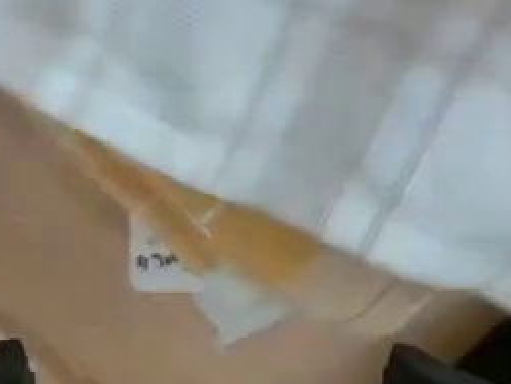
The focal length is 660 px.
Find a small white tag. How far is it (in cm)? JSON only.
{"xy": [160, 275], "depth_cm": 24.0}
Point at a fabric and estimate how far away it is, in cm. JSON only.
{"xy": [487, 85], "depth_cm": 14.2}
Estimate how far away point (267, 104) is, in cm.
15.1
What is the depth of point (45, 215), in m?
0.236
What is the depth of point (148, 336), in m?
0.246
